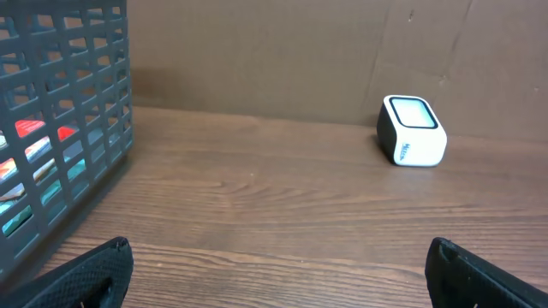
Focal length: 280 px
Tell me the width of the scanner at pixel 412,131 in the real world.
11.4 cm
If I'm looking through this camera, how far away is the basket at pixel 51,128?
23.8 cm
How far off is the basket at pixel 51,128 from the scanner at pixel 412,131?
48.1 cm
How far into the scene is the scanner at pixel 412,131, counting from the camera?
46.5 cm
